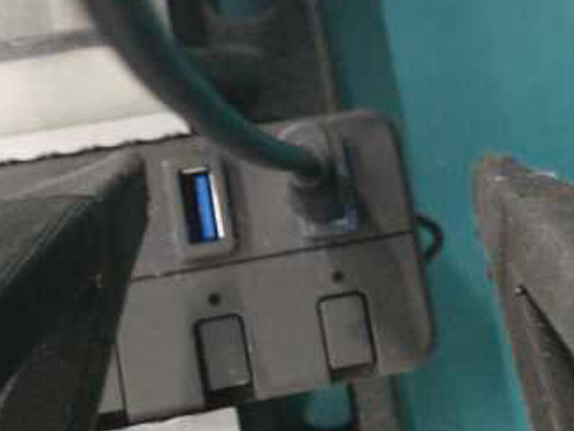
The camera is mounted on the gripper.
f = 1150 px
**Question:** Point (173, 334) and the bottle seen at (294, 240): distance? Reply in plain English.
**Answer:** This image doesn't seem to have a bottle in it.

